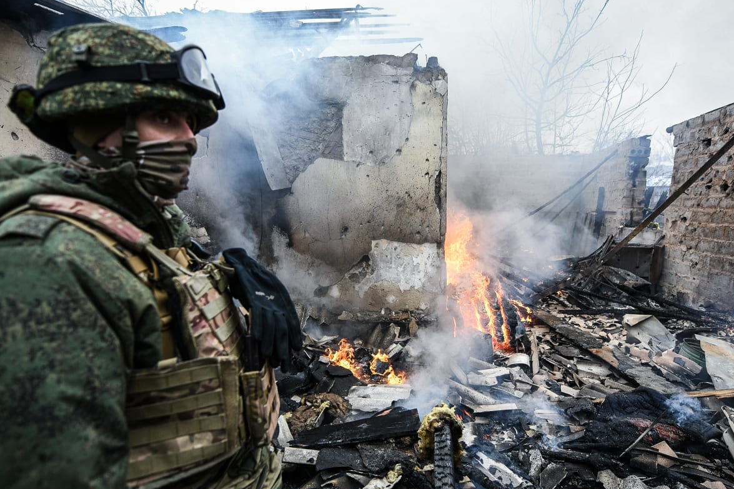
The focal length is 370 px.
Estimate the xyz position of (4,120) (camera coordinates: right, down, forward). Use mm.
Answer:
(-3015, -1030, 3313)

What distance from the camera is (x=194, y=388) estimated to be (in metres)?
1.21

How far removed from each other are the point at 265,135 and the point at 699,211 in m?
8.46

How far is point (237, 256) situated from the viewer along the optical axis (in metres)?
1.80

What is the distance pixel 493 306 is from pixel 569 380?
2135mm

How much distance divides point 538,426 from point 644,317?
3.81 metres

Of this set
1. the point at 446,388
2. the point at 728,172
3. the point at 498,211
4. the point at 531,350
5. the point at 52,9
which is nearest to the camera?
the point at 52,9

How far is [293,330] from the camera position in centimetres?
175

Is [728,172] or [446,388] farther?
[728,172]

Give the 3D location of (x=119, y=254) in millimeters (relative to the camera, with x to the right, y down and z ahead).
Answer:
(-757, 34, 1176)

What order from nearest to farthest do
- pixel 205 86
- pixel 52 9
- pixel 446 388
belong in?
pixel 205 86
pixel 52 9
pixel 446 388

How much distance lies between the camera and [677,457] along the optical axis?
10.2 ft

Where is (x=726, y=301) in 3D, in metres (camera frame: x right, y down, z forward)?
(6.74, 1.07, 6.40)

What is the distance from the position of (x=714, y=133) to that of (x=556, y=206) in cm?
630

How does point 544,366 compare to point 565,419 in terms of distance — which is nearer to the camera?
point 565,419

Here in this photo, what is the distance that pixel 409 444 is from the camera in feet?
11.3

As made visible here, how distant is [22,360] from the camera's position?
887mm

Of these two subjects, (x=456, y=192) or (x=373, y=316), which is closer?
(x=373, y=316)

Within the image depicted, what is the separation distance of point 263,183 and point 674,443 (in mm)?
5642

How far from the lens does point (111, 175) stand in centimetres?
128

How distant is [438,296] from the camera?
214 inches

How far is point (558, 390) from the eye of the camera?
14.9 feet

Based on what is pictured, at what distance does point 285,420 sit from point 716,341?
5.93 meters
